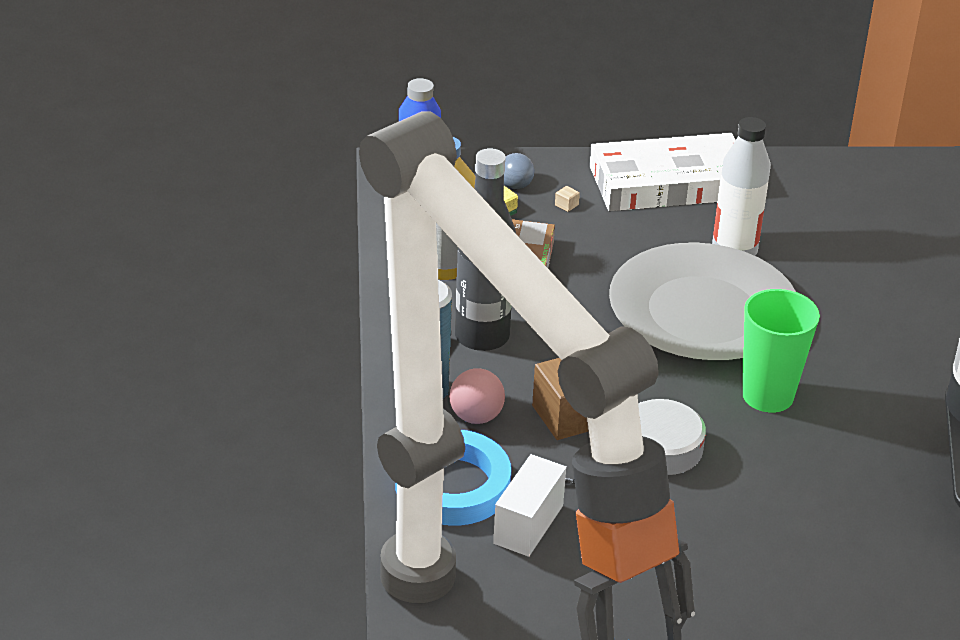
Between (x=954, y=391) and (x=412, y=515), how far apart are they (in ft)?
1.891

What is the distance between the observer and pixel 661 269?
2328mm

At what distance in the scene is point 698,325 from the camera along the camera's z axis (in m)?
2.260

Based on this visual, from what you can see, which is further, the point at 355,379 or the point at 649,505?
the point at 355,379

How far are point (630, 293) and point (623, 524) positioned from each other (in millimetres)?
685

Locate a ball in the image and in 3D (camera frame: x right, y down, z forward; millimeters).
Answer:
(477,396), at (-3, 77, 2088)

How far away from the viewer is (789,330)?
2155mm

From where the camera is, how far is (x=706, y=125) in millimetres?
3890

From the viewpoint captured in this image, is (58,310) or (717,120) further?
(717,120)

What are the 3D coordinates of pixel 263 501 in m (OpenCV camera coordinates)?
(-0.320, 0.268, 3.048)

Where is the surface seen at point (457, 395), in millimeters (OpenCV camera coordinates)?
(-23, 77, 2096)

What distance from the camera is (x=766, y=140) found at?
12.654 feet

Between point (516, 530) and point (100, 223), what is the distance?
179.1cm

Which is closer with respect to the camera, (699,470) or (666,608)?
(666,608)

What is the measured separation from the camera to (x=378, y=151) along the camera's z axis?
64.91 inches

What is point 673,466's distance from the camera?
2.063 metres

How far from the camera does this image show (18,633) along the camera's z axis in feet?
9.276

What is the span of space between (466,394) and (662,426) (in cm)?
20.1

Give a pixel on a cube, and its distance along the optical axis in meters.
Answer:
(567, 198), 2.414 meters
